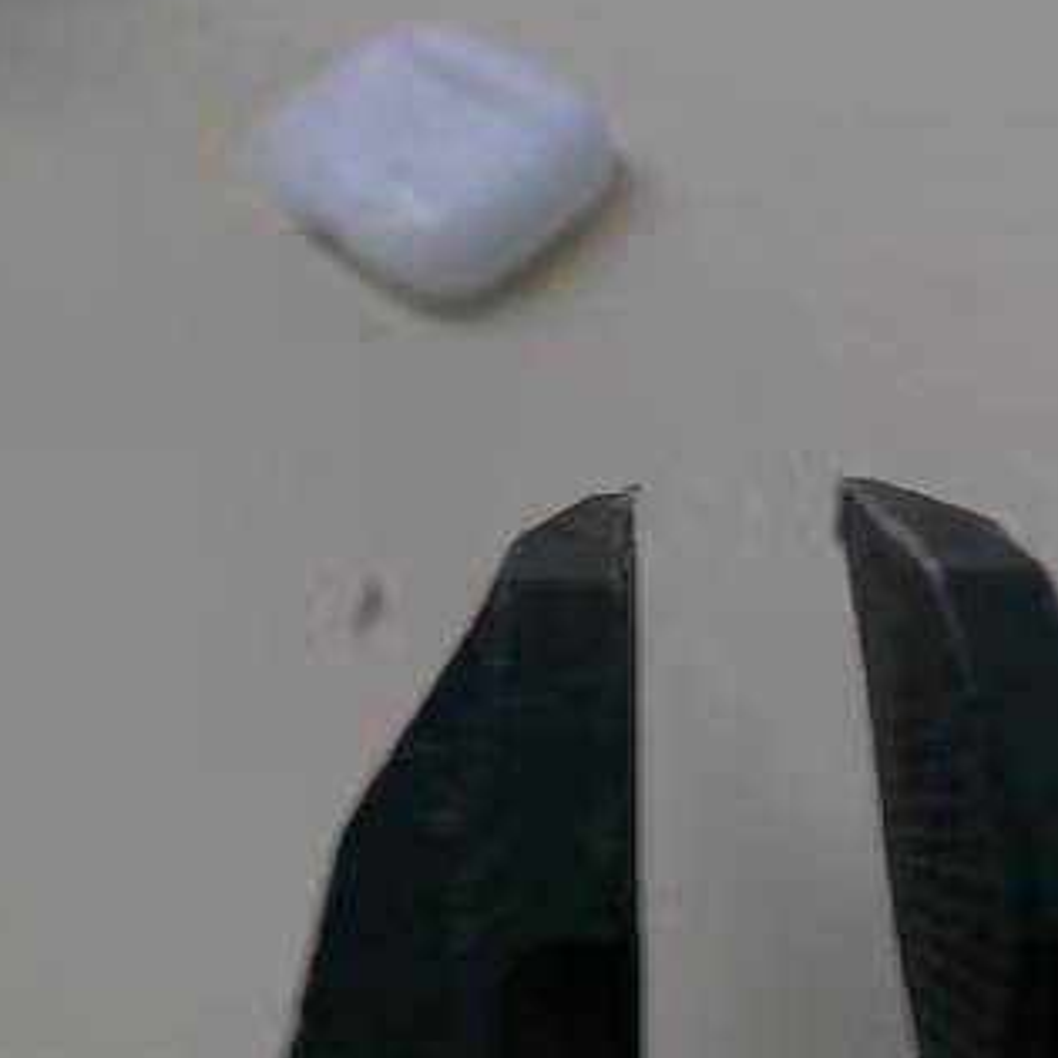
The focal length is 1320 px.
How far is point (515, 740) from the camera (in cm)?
6.7
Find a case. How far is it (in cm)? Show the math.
Pixel: (434, 159)
Edge pixels: (341, 251), (533, 59)
Apparent size = √((533 - 341)² + (251 - 59)²) = 272 px
Physical size ≈ 4.6 cm
Depth = focal length × physical size / apparent size = 1320 × 4.6 / 272 = 22.3 cm
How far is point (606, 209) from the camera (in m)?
0.217
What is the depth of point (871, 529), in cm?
8.8
